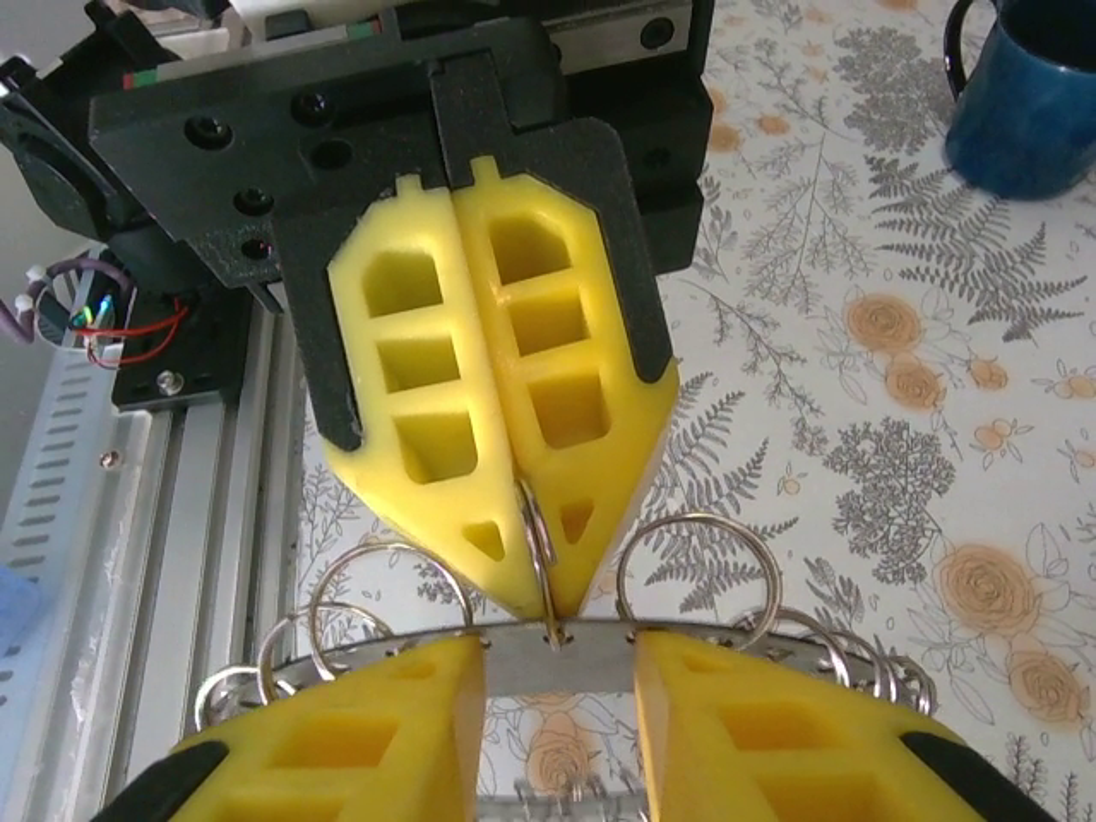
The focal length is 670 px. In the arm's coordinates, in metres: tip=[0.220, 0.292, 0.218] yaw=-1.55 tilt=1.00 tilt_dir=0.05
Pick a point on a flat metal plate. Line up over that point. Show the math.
Flat metal plate: at (557, 648)
Where the gripper would land: (582, 770)
Gap right in the image ≈ -0.001 m
Gap up in the image ≈ 0.004 m
Image right, in the arm's axes = (cos(yaw), sin(yaw)) = (cos(-1.55), sin(-1.55)) = (0.021, -1.000)
Image up, in the arm's axes = (-sin(yaw), cos(yaw)) = (1.000, 0.021)
Move = gap right * image right + gap up * image up = -0.001 * (0.021, -1.000) + 0.004 * (1.000, 0.021) = (0.004, 0.001) m
New position = tip + move = (0.220, 0.292) + (0.004, 0.001) = (0.224, 0.293) m
Length of the move = sqrt(0.004^2 + 0.001^2) = 0.004 m
Already lined up (within 0.02 m)? 0.004 < 0.02, so yes
